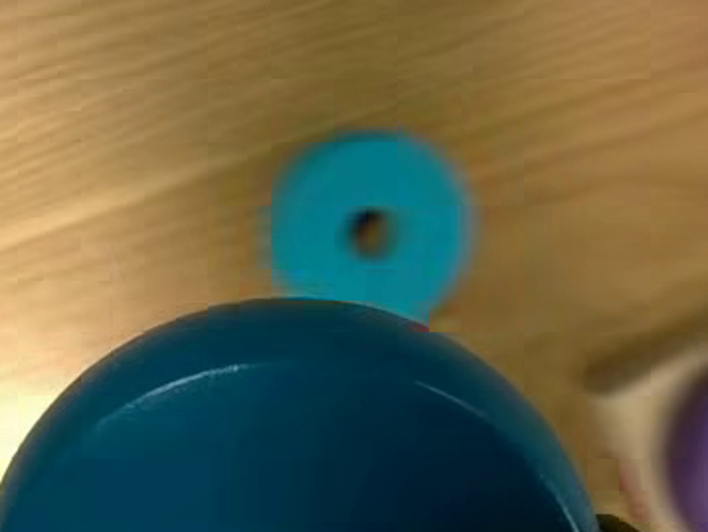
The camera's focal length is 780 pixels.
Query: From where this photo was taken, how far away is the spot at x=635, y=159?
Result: 27.3cm
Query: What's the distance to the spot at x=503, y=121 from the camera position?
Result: 26.1cm
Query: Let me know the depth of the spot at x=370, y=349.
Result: 7.1cm
